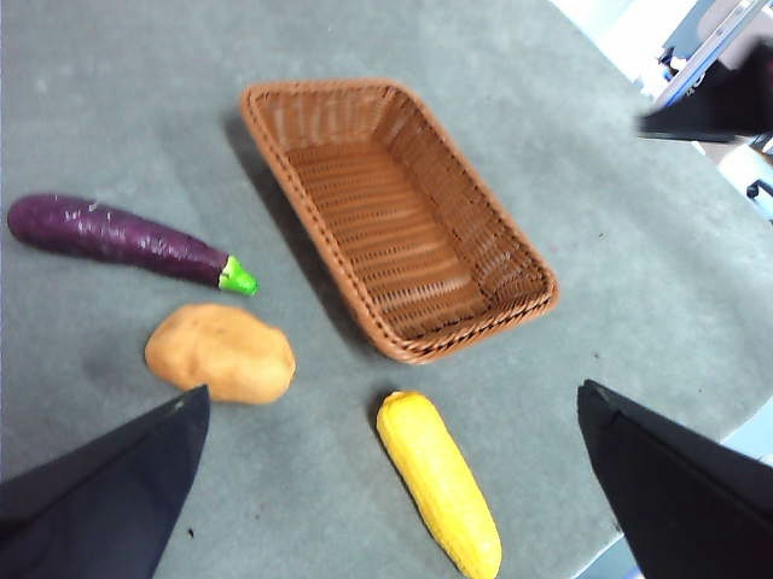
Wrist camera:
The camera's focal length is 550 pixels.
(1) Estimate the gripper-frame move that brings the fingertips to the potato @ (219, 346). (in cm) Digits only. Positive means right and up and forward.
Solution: (-11.0, -8.1, 19.3)
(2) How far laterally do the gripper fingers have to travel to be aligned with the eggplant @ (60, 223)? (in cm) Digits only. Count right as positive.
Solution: -22.8
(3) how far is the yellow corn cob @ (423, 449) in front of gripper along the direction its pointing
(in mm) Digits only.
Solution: 197
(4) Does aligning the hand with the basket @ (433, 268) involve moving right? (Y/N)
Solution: Y
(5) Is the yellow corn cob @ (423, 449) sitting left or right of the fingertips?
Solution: right
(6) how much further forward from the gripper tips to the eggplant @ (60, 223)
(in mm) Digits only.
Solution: 254
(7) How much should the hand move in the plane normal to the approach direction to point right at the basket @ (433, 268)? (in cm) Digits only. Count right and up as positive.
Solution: (3.6, -9.3)
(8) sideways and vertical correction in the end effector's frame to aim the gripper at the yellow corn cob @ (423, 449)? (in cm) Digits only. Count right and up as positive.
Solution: (1.9, -16.0)
